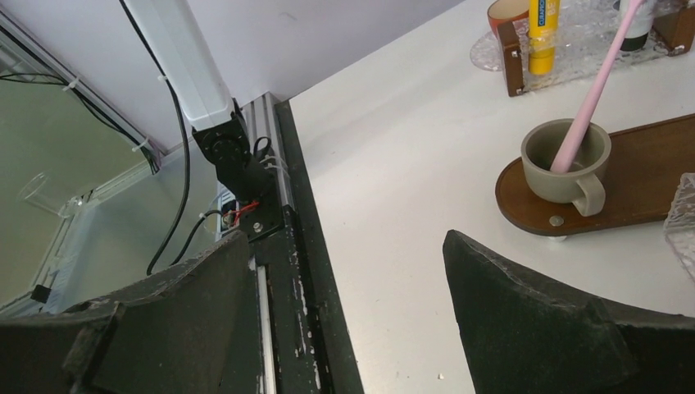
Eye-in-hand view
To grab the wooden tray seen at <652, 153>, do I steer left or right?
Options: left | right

right

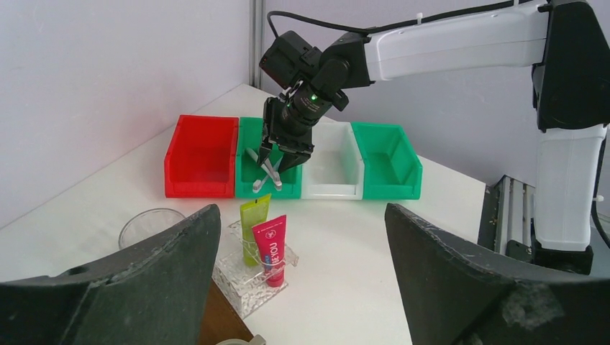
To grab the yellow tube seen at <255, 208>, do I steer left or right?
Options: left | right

left

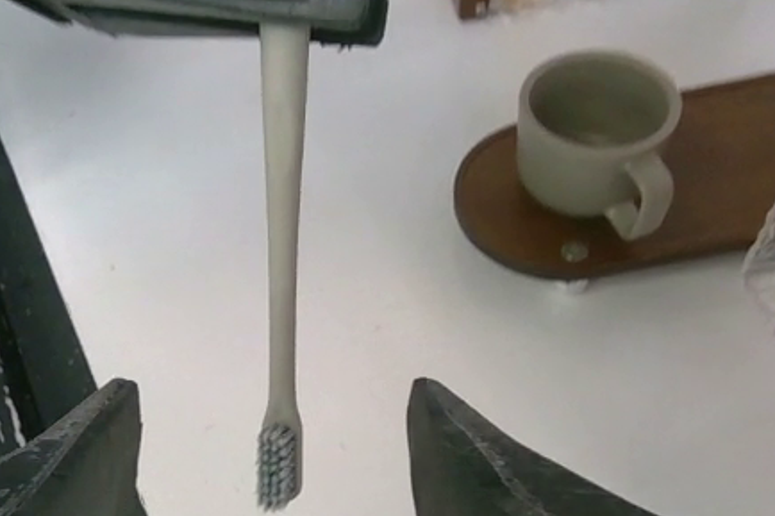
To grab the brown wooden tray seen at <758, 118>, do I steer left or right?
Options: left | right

right

